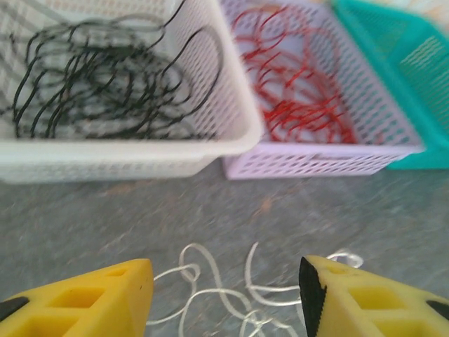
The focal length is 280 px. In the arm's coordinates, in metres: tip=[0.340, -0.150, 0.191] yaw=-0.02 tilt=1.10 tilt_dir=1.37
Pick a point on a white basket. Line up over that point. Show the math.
White basket: at (228, 116)
Going straight down, the gripper lands at: (157, 326)
Offset right in the picture ≈ 0.035 m
Offset up in the picture ≈ 0.178 m
Picture right, in the arm's axes = (cos(yaw), sin(yaw)) = (cos(-0.02), sin(-0.02)) = (1.000, -0.020)
Picture up, in the arm's axes = (-sin(yaw), cos(yaw)) = (0.020, 1.000)
Move = offset right × picture right + offset up × picture up = 0.035 × (1.000, -0.020) + 0.178 × (0.020, 1.000) = (0.039, 0.177) m
Target = tip + move = (0.340, -0.150) + (0.039, 0.177) = (0.379, 0.027) m
Distance to move = √(0.039² + 0.177²) = 0.181 m
Lined up before the move (within 0.02 m)? 0.181 ≥ 0.02, so no
